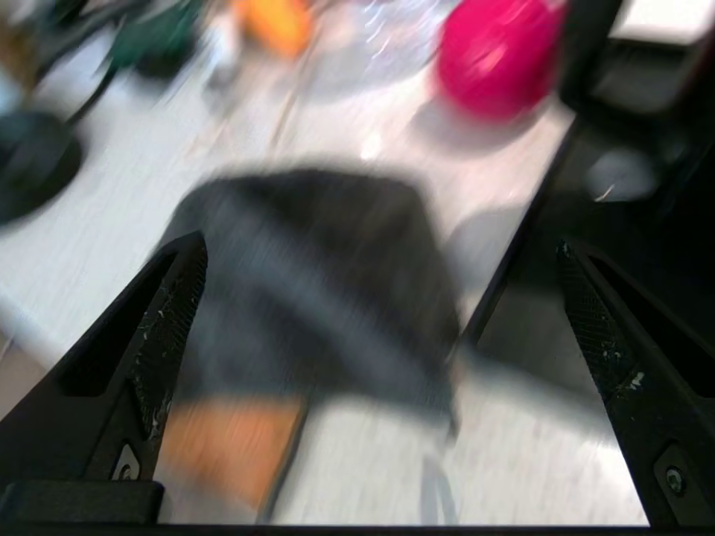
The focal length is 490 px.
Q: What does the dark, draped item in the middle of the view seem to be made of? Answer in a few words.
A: Soft woven fabric
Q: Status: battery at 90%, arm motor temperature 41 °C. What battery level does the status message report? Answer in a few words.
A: 90%
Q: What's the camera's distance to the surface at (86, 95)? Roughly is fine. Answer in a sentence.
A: The camera's distance to the surface at (86, 95) comes out to 17 inches.
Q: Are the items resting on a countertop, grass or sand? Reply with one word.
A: Countertop
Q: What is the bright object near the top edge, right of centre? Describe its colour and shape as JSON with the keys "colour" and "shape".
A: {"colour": "pink", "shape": "round"}
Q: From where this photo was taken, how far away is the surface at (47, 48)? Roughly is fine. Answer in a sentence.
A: Relative to the camera, the surface at (47, 48) sits at a depth of 19 inches.
